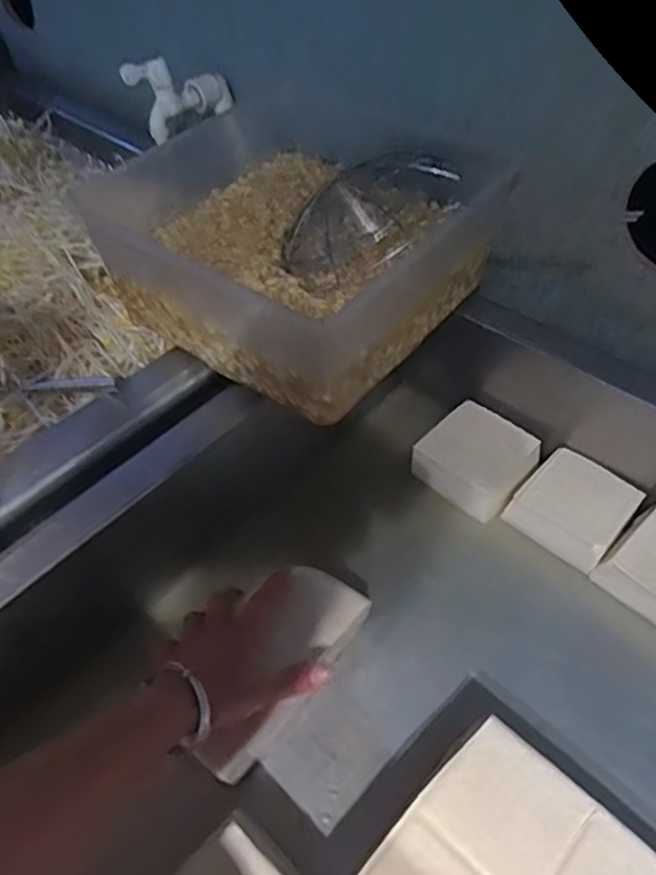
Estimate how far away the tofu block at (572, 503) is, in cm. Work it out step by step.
Opposite edges: (529, 477), (618, 536)
Actual size ≈ 10.8 cm
Size in pixels = √((618 − 529)² + (536 − 477)²) = 107 px
Focal length ≈ 650 px
Distance = focal length × actual size / size in pixels = 650 × 10.8 / 107 = 65.6 cm
